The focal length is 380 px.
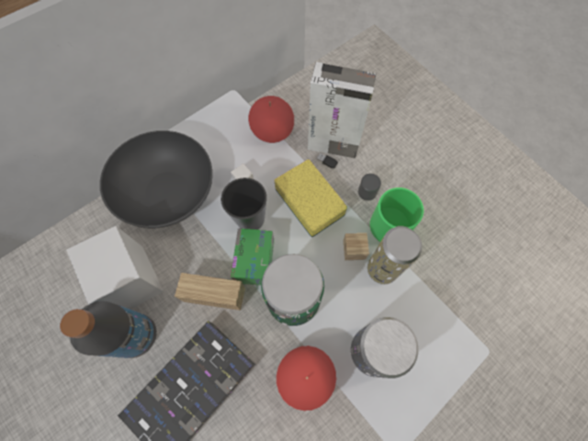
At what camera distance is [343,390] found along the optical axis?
0.553 metres

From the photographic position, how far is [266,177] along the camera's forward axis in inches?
26.86

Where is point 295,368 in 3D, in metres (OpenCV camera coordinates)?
(0.002, 0.193, 0.497)

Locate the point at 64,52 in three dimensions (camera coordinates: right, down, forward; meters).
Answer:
(-0.407, -0.299, 0.712)

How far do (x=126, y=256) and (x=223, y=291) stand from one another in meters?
0.138

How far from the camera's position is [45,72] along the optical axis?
717mm

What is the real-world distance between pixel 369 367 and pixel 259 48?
86.4 centimetres

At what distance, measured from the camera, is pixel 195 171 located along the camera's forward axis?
67.6 centimetres

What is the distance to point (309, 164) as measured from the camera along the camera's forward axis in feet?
2.134

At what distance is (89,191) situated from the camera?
1018 millimetres

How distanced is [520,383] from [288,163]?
516 millimetres

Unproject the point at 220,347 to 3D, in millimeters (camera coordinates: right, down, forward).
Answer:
(-102, 179, 546)

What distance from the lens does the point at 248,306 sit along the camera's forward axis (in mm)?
601

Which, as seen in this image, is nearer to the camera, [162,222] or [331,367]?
[331,367]

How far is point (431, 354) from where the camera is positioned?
0.568 metres

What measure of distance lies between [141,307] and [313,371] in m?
0.289

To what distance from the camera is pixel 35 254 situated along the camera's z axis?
0.638 meters

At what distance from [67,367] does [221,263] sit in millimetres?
258

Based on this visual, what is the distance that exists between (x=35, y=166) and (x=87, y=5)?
1.212 ft
